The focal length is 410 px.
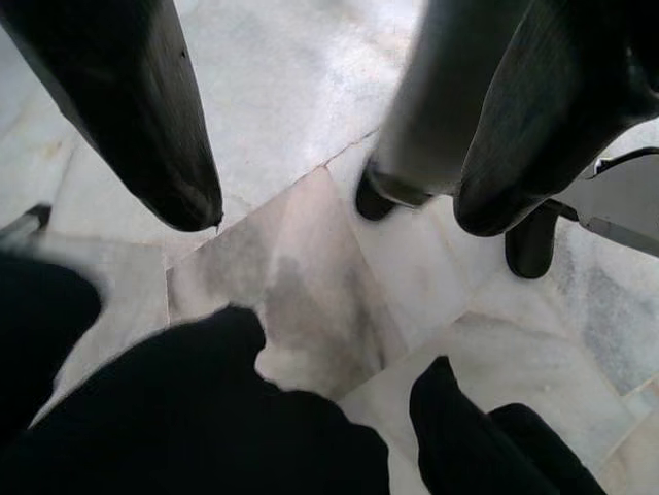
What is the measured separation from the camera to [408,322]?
23.90 inches

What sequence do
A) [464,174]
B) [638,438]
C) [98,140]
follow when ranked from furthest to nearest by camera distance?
[638,438], [464,174], [98,140]

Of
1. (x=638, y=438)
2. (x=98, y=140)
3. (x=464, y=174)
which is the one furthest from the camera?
(x=638, y=438)

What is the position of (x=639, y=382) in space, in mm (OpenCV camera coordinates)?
(451, 182, 594)

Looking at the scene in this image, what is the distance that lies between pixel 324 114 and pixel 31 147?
46.2cm

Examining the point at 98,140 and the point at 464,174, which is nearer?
the point at 98,140

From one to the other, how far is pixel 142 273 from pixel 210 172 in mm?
595

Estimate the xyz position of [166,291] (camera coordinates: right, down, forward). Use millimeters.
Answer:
(-248, 53, 620)

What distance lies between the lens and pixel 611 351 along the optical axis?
1.957ft

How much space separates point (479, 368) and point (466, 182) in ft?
1.873

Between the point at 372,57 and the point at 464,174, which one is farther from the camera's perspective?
the point at 372,57

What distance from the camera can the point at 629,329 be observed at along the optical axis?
1.959 feet

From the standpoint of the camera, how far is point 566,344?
0.598 m

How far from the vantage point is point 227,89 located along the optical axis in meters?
0.631

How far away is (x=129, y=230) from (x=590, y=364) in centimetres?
71.6

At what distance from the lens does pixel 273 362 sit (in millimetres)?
612

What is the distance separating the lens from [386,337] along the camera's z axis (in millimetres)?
608

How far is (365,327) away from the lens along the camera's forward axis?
1.999ft

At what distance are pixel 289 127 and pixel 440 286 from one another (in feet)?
1.078

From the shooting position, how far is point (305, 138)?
24.51 inches

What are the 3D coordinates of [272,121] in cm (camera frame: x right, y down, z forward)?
(-8.9, -20.6, 62.6)

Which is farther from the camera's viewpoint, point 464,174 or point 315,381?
point 315,381

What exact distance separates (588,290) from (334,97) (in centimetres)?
47.5
